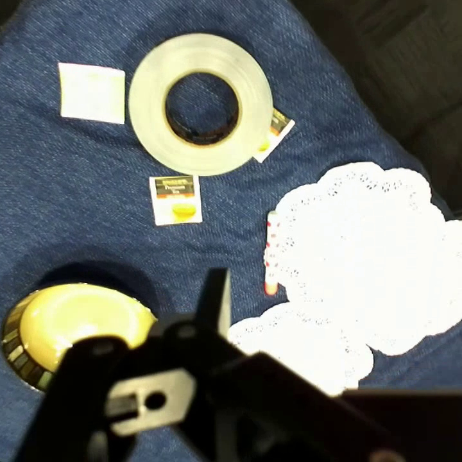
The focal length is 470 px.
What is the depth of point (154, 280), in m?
0.629
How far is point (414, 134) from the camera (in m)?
1.405
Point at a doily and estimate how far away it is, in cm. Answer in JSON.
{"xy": [382, 256], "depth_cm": 67.2}
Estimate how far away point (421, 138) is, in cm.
141.7
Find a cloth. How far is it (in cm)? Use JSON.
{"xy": [11, 192], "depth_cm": 53.9}
